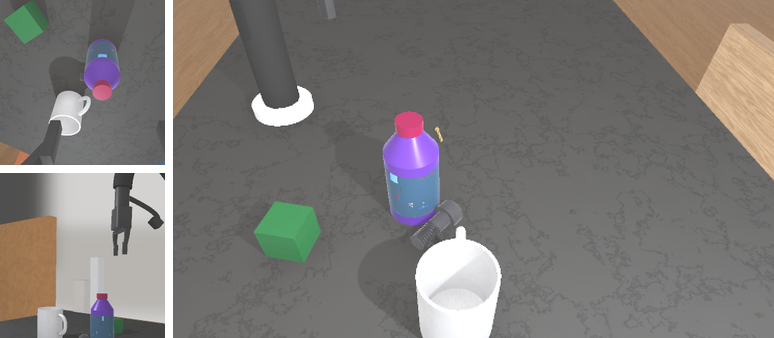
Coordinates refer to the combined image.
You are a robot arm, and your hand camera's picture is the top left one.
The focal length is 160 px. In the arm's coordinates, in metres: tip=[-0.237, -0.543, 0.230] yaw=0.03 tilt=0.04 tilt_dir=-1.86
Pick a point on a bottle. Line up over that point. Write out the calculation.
Bottle: at (102, 69)
Where the gripper would land: (104, 29)
Error right in the image ≈ -0.005 m
Error up in the image ≈ -0.026 m
Image right, in the arm's axes = (cos(yaw), sin(yaw)) = (cos(0.03), sin(0.03)) = (1.000, 0.030)
Image up, in the arm's axes = (-sin(yaw), cos(yaw)) = (-0.030, 1.000)
Move = error right × image right + error up × image up = -0.005 × (1.000, 0.030) + (-0.026) × (-0.030, 1.000) = (-0.004, -0.026) m
Goal = tip + move = (-0.237, -0.543) + (-0.004, -0.026) = (-0.241, -0.569) m
Length of the move = √((-0.004)² + (-0.026)²) = 0.026 m
Already lined up (within 0.02 m)? 0.026 ≥ 0.02, so no
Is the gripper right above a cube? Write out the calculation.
Cube: at (27, 22)
Where the gripper would land: (104, 29)
Error right in the image ≈ -0.129 m
Error up in the image ≈ 0.023 m
Image right, in the arm's axes = (cos(yaw), sin(yaw)) = (cos(0.03), sin(0.03)) = (1.000, 0.030)
Image up, in the arm's axes = (-sin(yaw), cos(yaw)) = (-0.030, 1.000)
Move = error right × image right + error up × image up = -0.129 × (1.000, 0.030) + 0.023 × (-0.030, 1.000) = (-0.130, 0.019) m
Goal = tip + move = (-0.237, -0.543) + (-0.130, 0.019) = (-0.367, -0.524) m
Length of the move = √((-0.130)² + 0.019²) = 0.131 m
Lined up (within 0.02 m)? 0.131 ≥ 0.02, so no
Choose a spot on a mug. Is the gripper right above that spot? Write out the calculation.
Mug: at (71, 109)
Where the gripper would land: (104, 29)
Error right in the image ≈ -0.073 m
Error up in the image ≈ -0.155 m
Image right, in the arm's axes = (cos(yaw), sin(yaw)) = (cos(0.03), sin(0.03)) = (1.000, 0.030)
Image up, in the arm's axes = (-sin(yaw), cos(yaw)) = (-0.030, 1.000)
Move = error right × image right + error up × image up = -0.073 × (1.000, 0.030) + (-0.155) × (-0.030, 1.000) = (-0.068, -0.157) m
Goal = tip + move = (-0.237, -0.543) + (-0.068, -0.157) = (-0.305, -0.700) m
Length of the move = √((-0.068)² + (-0.157)²) = 0.171 m
Lined up (within 0.02 m)? 0.171 ≥ 0.02, so no
